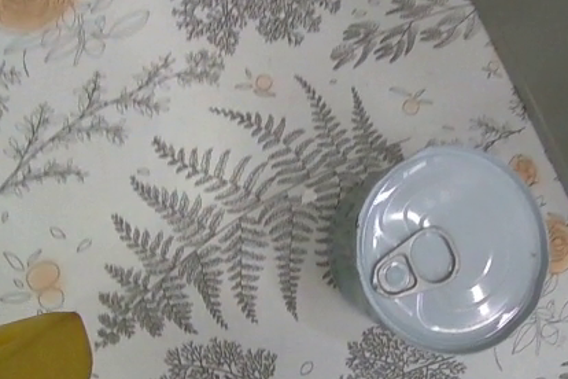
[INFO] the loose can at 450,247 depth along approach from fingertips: 3.4 in.
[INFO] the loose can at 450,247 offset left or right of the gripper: 1.4 in right.
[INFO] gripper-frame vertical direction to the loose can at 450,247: Down.
